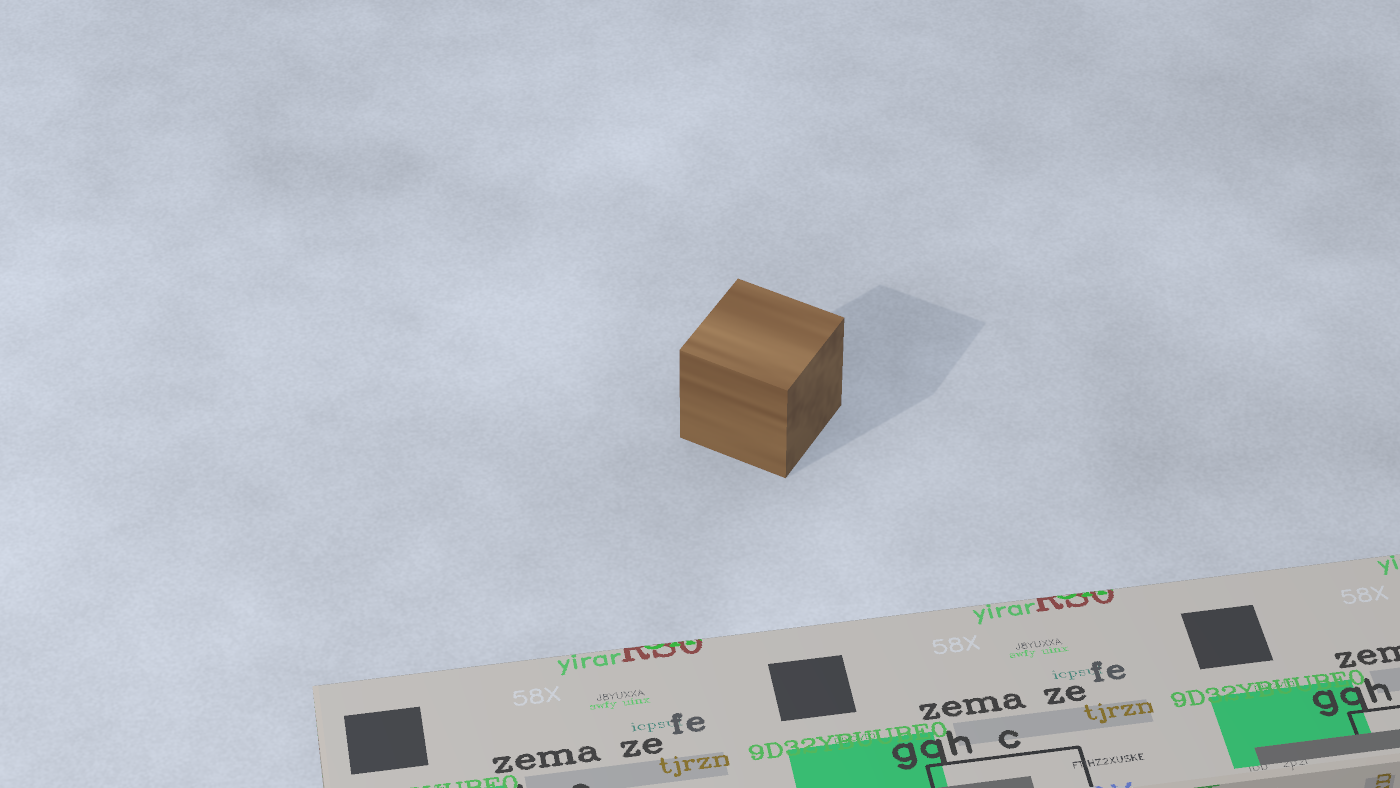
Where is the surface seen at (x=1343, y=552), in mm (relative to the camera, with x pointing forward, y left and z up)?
(670, -115, -28)

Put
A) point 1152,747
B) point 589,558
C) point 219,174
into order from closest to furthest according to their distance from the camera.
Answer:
point 1152,747 < point 589,558 < point 219,174

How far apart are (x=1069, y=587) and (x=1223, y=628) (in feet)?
0.423

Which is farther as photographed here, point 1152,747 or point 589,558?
point 589,558

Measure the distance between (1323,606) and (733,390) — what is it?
0.164m

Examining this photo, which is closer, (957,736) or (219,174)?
(957,736)

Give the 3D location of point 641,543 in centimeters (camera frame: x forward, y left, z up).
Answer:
(67.2, 1.0, -2.7)

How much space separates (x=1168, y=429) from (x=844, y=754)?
192 mm

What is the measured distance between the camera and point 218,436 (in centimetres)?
69.2

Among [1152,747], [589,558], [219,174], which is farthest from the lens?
[219,174]

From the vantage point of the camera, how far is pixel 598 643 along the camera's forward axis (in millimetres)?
655

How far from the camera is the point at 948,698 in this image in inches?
20.71

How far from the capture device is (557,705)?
525 millimetres

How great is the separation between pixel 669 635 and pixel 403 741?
0.461 feet

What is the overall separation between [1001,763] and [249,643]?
0.183m

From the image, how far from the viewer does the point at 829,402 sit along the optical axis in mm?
692

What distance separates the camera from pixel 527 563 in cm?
66.9

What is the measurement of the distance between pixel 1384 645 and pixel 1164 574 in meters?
0.134

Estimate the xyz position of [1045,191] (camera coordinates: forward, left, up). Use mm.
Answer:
(742, -68, 40)

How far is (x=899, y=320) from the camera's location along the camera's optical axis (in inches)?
28.15

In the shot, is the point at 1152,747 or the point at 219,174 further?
the point at 219,174

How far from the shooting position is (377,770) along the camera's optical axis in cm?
51.7

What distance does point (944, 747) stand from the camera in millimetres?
520
